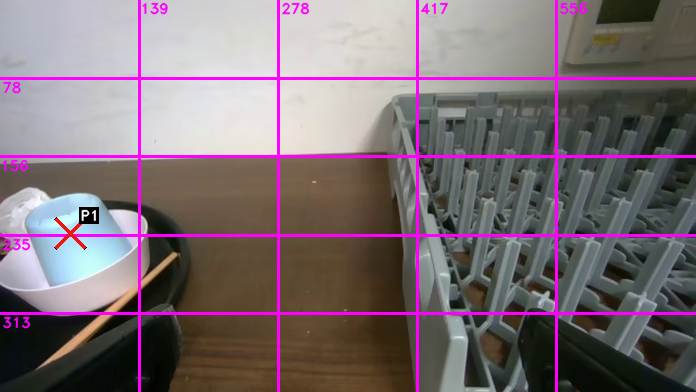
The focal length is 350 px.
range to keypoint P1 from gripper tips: 0.338 m
